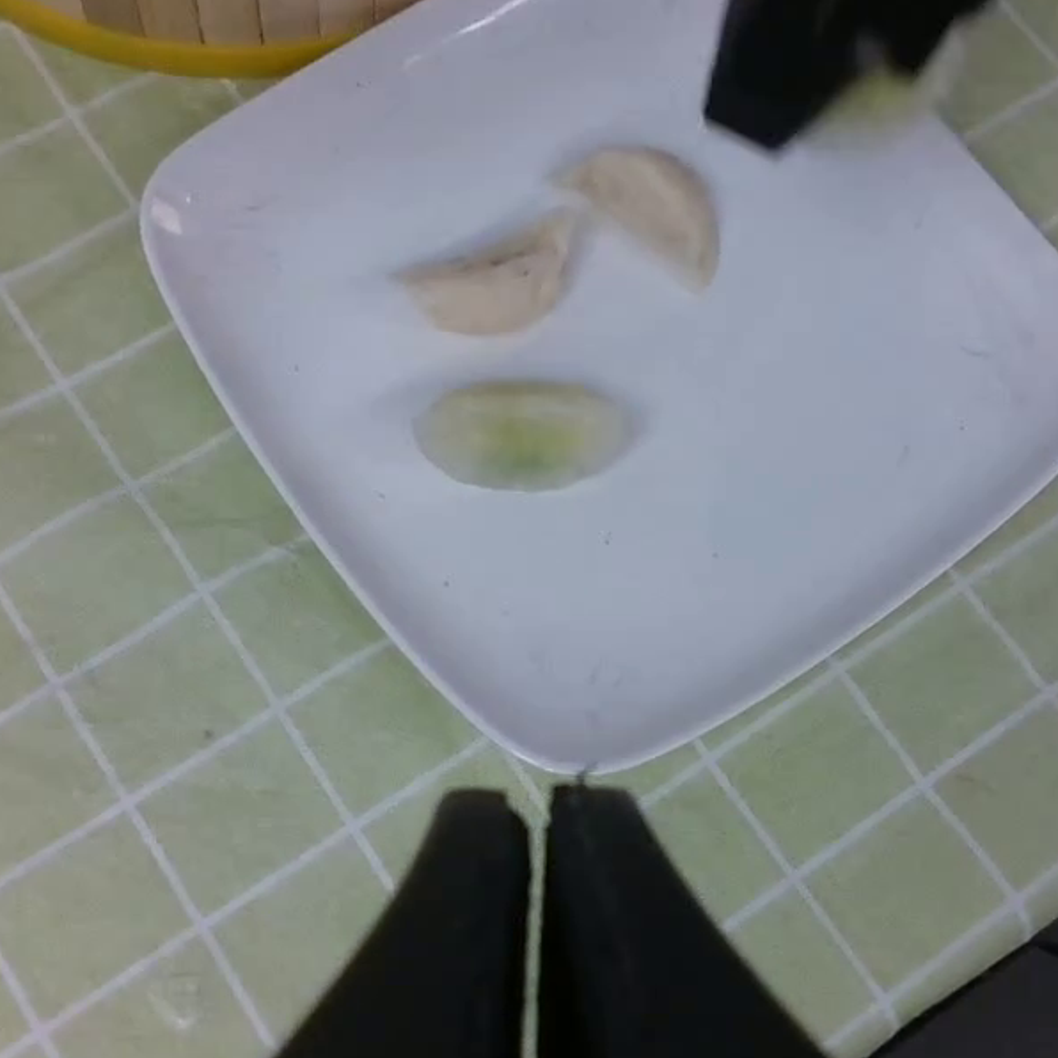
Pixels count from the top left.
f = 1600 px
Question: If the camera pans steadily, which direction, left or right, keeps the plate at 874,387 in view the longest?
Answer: right

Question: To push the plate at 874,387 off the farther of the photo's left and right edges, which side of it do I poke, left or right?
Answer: right

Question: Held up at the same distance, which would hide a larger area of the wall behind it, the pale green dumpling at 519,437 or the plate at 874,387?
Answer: the plate

